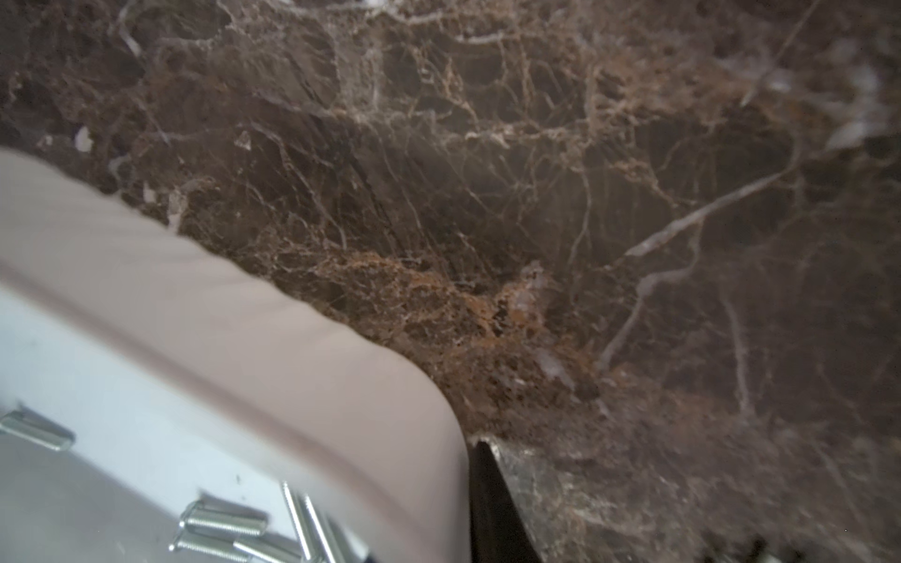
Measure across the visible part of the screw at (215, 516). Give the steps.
Real size: about 3.5 cm
Opposite edges: (182, 513), (267, 523)
Size in the image = sqrt((267 - 182)^2 + (523 - 513)^2) = 86 px
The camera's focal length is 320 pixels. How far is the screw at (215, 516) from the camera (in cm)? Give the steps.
Depth = focal length * real size / size in the image = 320 * 3.5 / 86 = 13.0 cm
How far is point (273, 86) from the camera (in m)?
0.108
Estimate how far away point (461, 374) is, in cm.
11.0
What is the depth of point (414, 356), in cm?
11.2
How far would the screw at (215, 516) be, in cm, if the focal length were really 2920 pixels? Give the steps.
Depth = focal length * real size / size in the image = 2920 * 3.5 / 86 = 118.8 cm
